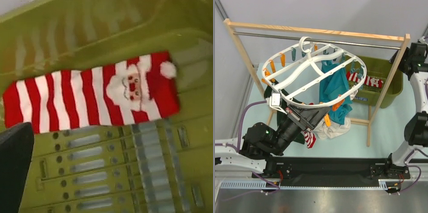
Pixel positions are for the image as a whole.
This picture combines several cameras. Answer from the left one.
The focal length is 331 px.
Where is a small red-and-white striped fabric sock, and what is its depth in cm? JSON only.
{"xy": [90, 97], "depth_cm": 38.5}
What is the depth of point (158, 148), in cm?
35.5
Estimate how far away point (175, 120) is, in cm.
35.3
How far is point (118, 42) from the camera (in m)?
0.373
